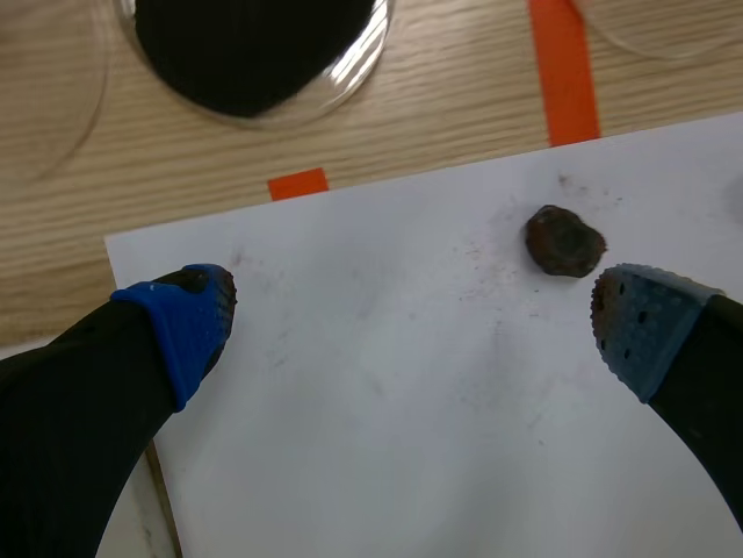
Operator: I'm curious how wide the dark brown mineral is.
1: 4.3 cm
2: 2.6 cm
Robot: 2: 2.6 cm
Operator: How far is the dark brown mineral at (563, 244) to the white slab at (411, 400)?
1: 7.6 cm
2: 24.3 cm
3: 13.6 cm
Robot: 1: 7.6 cm
